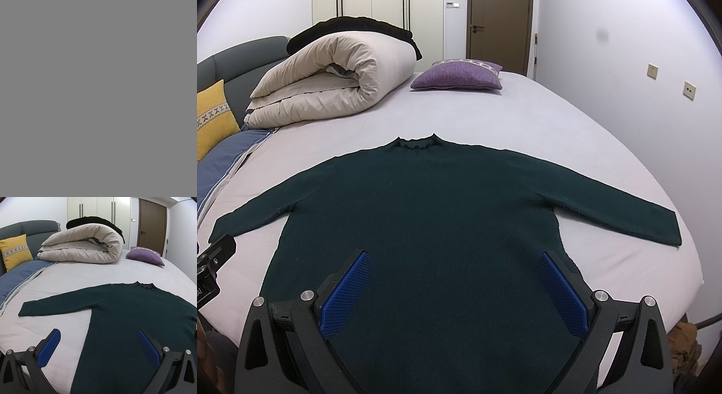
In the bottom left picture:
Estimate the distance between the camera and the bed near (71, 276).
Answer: approximately 59 cm
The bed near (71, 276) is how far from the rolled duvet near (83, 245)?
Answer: approximately 37 cm
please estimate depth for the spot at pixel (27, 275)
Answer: approximately 59 cm
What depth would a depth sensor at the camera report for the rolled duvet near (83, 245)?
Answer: approximately 75 cm
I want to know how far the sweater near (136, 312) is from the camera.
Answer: approximately 32 cm
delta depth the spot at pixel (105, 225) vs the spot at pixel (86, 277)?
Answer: approximately 20 cm
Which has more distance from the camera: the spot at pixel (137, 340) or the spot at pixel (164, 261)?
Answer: the spot at pixel (164, 261)
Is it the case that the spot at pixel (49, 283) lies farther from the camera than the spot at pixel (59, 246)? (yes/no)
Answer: no
